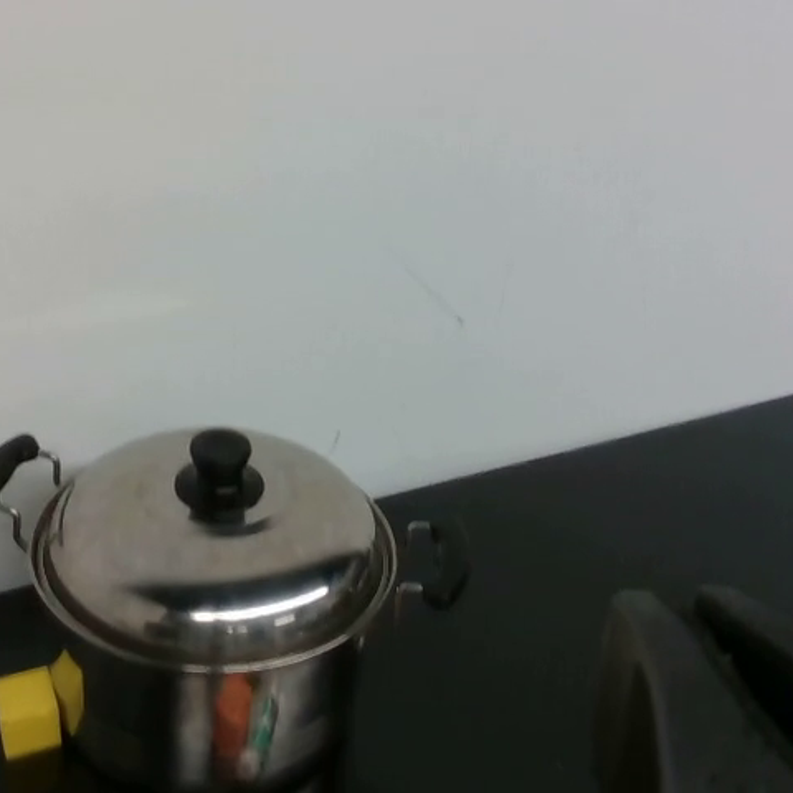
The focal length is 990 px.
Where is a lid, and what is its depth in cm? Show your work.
Pixel: (212, 546)
Endpoints: (214, 430), (214, 663)
Apparent size = 663 - 430 = 233 px
True size ~ 12.9 cm
Depth = focal length * true size / apparent size = 990 * 12.9 / 233 = 54.8 cm
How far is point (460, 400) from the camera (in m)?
0.889
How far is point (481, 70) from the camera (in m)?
0.728
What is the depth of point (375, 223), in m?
0.753
